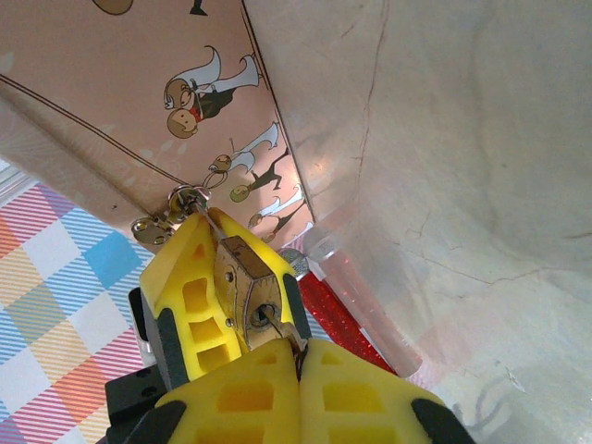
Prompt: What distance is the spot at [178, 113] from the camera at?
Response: 12.7 cm

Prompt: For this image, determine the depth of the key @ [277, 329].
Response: 11.3 cm

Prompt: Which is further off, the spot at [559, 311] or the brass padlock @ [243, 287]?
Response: the brass padlock @ [243, 287]

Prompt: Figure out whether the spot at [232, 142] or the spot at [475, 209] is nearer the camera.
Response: the spot at [475, 209]

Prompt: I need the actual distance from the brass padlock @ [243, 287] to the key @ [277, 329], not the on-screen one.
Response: 1.8 cm

